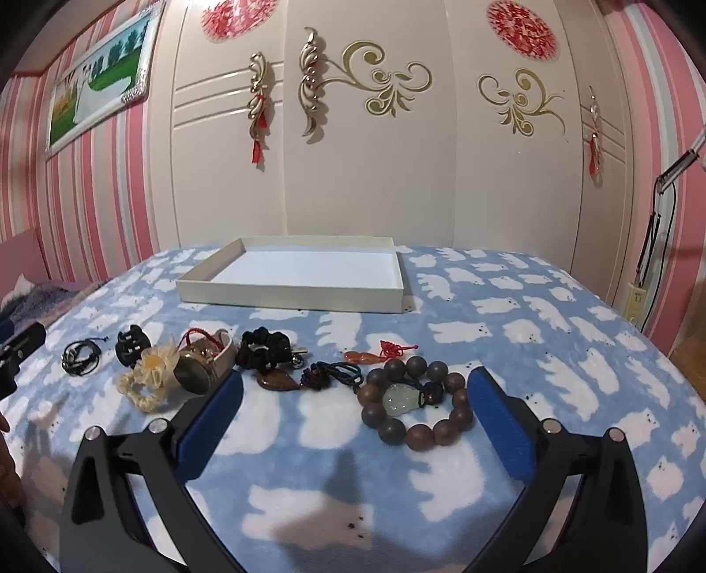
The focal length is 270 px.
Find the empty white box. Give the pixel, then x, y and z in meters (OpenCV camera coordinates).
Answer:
(291, 300), at (-0.079, 0.014, 0.336)

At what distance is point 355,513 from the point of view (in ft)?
0.39

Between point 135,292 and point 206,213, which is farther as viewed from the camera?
point 206,213

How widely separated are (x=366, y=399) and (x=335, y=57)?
0.65 metres

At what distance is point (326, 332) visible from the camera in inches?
11.69

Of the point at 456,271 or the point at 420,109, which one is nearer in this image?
the point at 456,271

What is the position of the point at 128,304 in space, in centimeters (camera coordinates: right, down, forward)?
(-37.4, 2.5, 33.5)

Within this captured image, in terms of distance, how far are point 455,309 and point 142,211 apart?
1.58 m

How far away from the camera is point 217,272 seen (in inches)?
17.74

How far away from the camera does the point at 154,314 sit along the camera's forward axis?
0.32m

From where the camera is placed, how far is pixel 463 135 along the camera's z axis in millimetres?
521

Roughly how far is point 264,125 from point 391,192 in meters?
0.33

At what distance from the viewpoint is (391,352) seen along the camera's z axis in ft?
0.83

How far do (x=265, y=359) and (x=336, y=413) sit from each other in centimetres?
7.8

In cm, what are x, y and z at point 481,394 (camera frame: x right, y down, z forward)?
(5.1, 4.2, 9.4)

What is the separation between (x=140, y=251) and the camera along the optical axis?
3.985ft

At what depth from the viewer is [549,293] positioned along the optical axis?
37.1cm

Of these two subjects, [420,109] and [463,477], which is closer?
[463,477]
